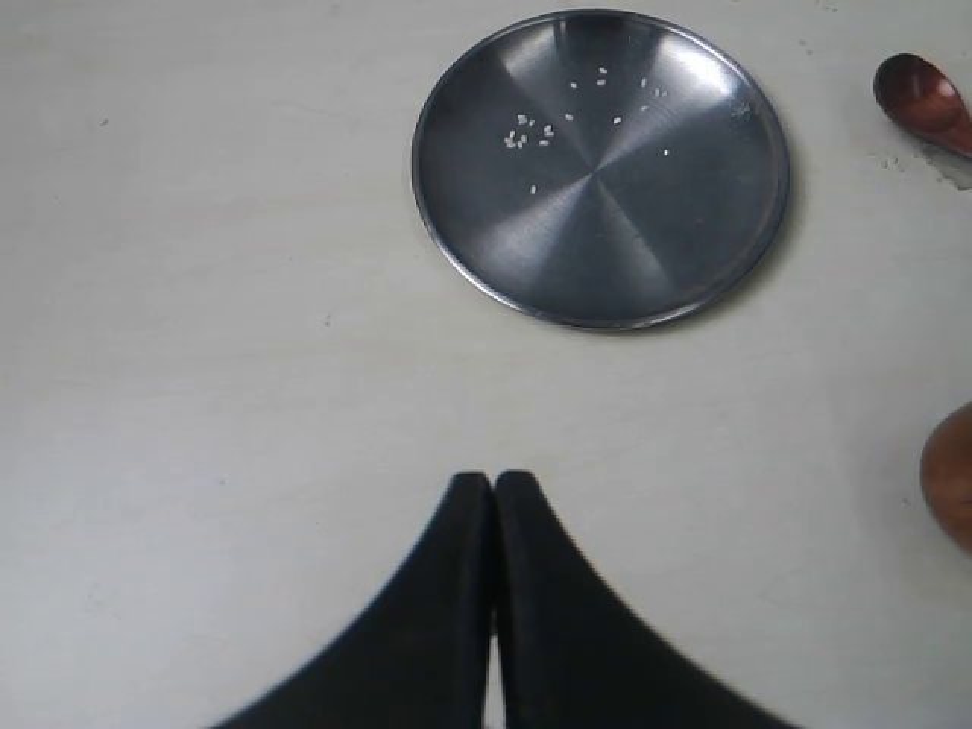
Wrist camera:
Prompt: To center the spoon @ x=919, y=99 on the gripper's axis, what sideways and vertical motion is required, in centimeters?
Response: Right 24.7 cm; up 4.4 cm

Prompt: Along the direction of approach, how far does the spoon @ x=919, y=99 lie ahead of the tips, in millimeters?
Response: Around 348 mm

